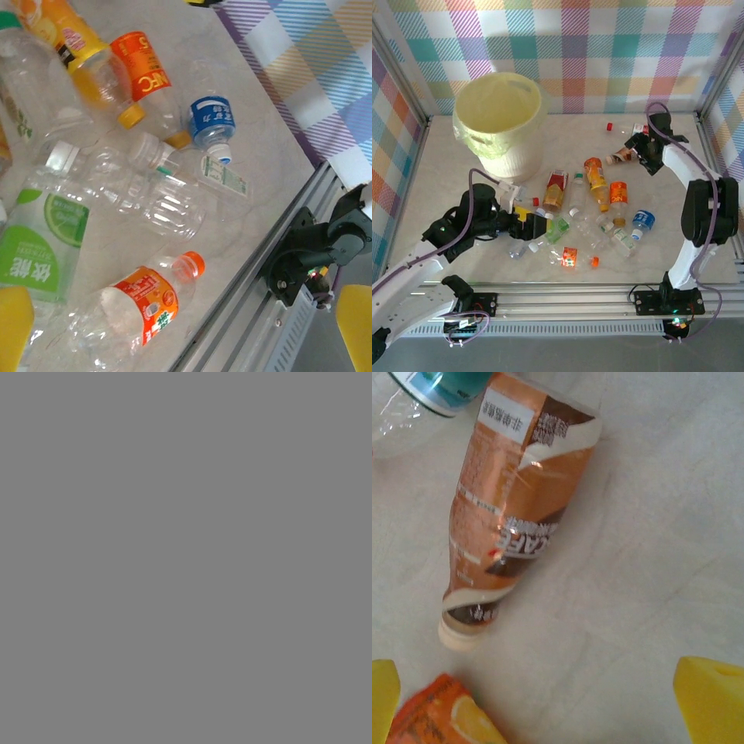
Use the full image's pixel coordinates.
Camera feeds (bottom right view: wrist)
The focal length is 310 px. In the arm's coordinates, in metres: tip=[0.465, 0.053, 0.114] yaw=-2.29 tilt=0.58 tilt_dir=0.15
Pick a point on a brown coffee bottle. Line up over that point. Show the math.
Brown coffee bottle: at (511, 512)
Where the gripper would land: (609, 603)
Offset right in the picture: about -0.033 m
Offset up in the picture: about 0.052 m
Picture right, in the arm's axes = (cos(yaw), sin(yaw)) = (cos(-2.29), sin(-2.29)) = (-0.659, -0.752)
Picture up, in the arm's axes = (-sin(yaw), cos(yaw)) = (0.752, -0.659)
Move = offset right * picture right + offset up * picture up = -0.033 * (-0.659, -0.752) + 0.052 * (0.752, -0.659) = (0.061, -0.009) m
Goal = tip + move = (0.465, 0.053) + (0.061, -0.009) = (0.526, 0.044) m
Length of the move = sqrt(0.061^2 + (-0.009)^2) = 0.062 m
Lined up to begin with (within 0.02 m)? 0.062 >= 0.02, so no
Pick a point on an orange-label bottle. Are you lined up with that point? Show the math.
Orange-label bottle: at (445, 721)
Where the gripper would land: (609, 603)
Offset right in the picture: about -0.093 m
Offset up in the picture: about -0.077 m
Picture right, in the arm's axes = (cos(yaw), sin(yaw)) = (cos(-2.29), sin(-2.29)) = (-0.659, -0.752)
Picture up, in the arm's axes = (-sin(yaw), cos(yaw)) = (0.752, -0.659)
Move = offset right * picture right + offset up * picture up = -0.093 * (-0.659, -0.752) + (-0.077) * (0.752, -0.659) = (0.003, 0.121) m
Goal = tip + move = (0.465, 0.053) + (0.003, 0.121) = (0.468, 0.174) m
Length of the move = sqrt(0.003^2 + 0.121^2) = 0.121 m
Lined up (within 0.02 m)? 0.121 >= 0.02, so no
